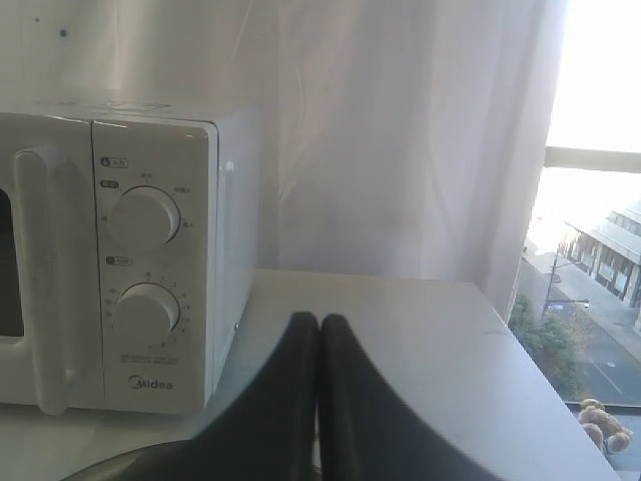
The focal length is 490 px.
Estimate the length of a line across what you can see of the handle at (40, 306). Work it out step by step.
Actual size ≈ 19.0 cm
Edge pixels: (37, 148), (42, 409)
Size in pixels = √((42 - 37)² + (409 - 148)²) = 261 px
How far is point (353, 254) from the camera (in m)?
0.770
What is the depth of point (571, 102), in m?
0.730
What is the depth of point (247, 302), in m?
0.624
